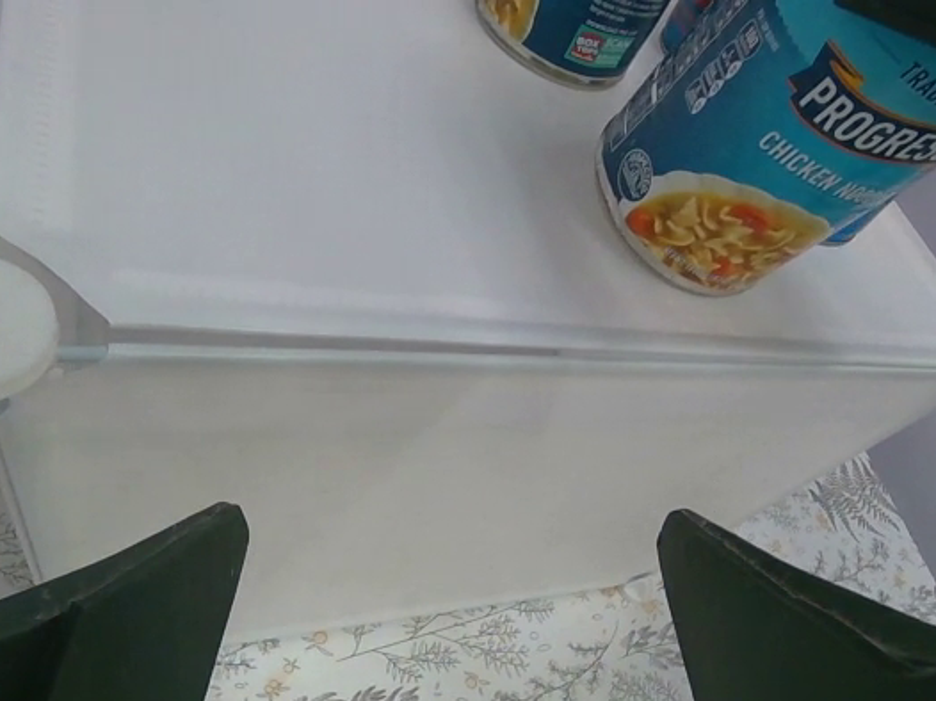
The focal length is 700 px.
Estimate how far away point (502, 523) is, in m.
0.343
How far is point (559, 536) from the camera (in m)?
0.387
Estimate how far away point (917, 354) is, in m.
0.296
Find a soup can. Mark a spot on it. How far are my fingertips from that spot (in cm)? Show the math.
Where the fingertips would meet: pixel (444, 523), depth ≈ 14.9 cm
Soup can: pixel (778, 145), depth ≈ 19.5 cm
Forward = object depth − fingertip depth = 19.5 − 14.9 = 4.6 cm
Right of the fingertips ≈ 9.4 cm
Down from the fingertips ≈ -10.1 cm
Total distance = √(forward² + right² + down²) = √(4.6² + 9.4² + (-10.1)²) = 14.5 cm
